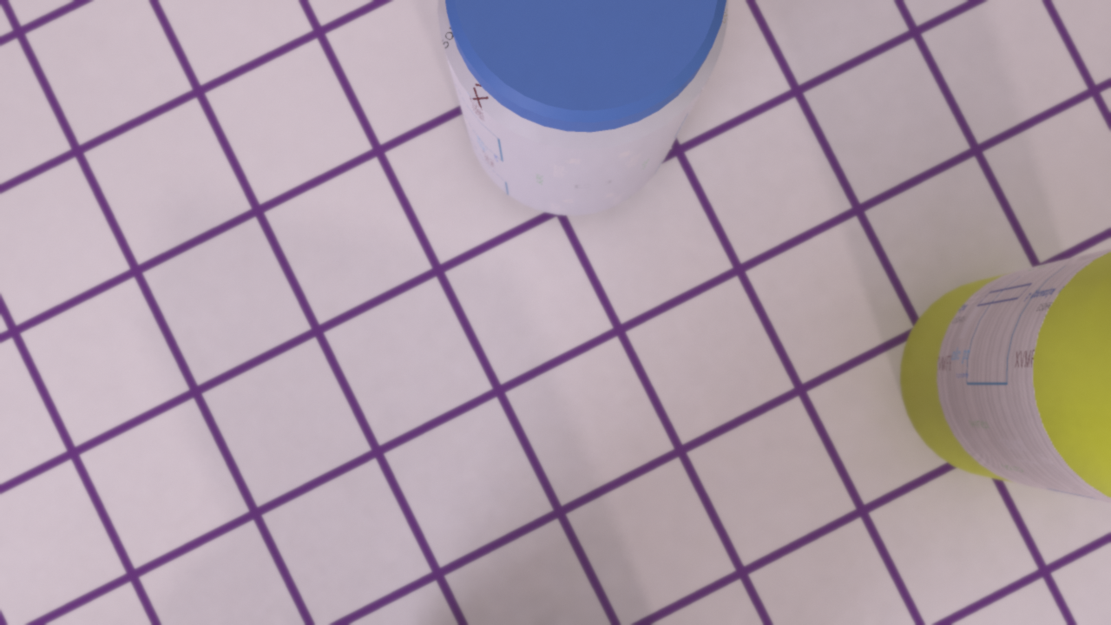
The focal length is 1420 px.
In this image, is the spot at (1056, 405) over 600 mm away from the camera? Write 1 for yes and 0 for no.

0

So how far is the spot at (872, 350) from the spot at (1056, 405) (millimeters)?

128 mm.

Depth reading at the spot at (968, 464) (millimeters)?

402 mm.

How far into the scene is the spot at (1046, 361), counting from the camera (millimeters)?

303 mm.

Need depth of the spot at (964, 453) from the camera. Use millimeters.

390 mm.

Distance from camera to the spot at (101, 496): does it exceed 300 mm? Write 1 for yes and 0 for no.

1

